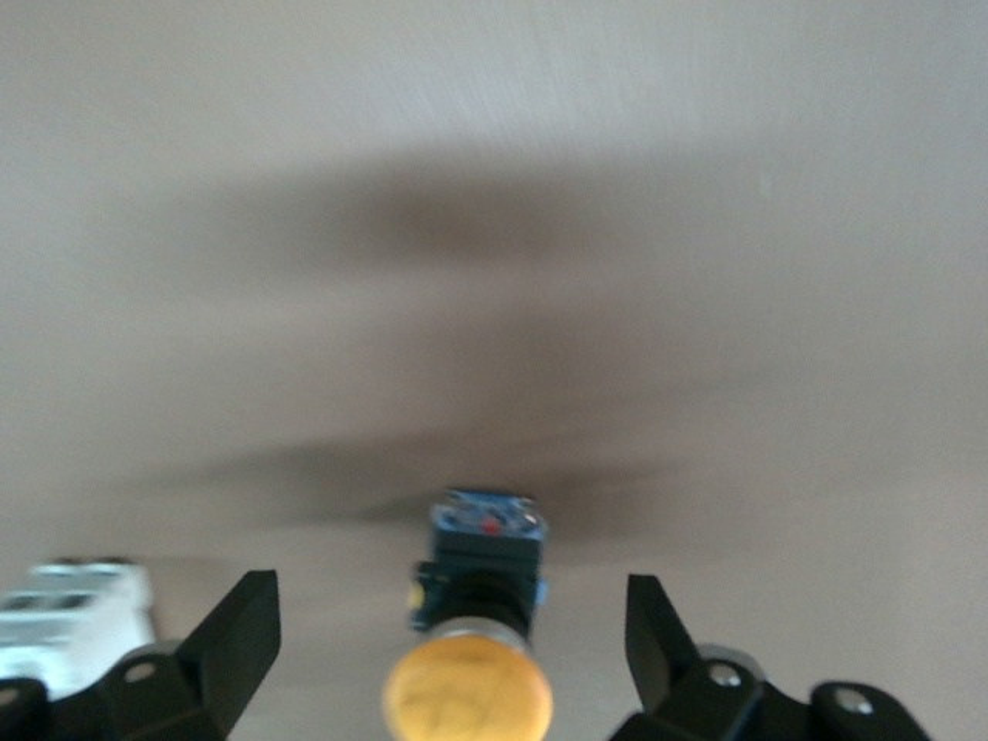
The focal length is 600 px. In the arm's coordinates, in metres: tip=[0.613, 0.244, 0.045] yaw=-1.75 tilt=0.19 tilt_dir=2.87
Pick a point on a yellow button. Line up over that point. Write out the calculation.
Yellow button: pixel (460, 687)
Going straight down, the gripper lands at: (458, 590)
Error right in the image ≈ 0.001 m
Error up in the image ≈ -0.007 m
Image right, in the arm's axes = (cos(yaw), sin(yaw)) = (cos(-1.75), sin(-1.75)) = (-0.178, -0.984)
Image up, in the arm's axes = (-sin(yaw), cos(yaw)) = (0.984, -0.178)
Move = error right * image right + error up * image up = 0.001 * (-0.178, -0.984) + (-0.007) * (0.984, -0.178) = (-0.007, 0.000) m
Goal = tip + move = (0.613, 0.244) + (-0.007, 0.000) = (0.606, 0.244) m
Length of the move = sqrt((-0.007)^2 + 0.000^2) = 0.007 m
Already lined up (within 0.02 m)? 0.007 < 0.02, so yes
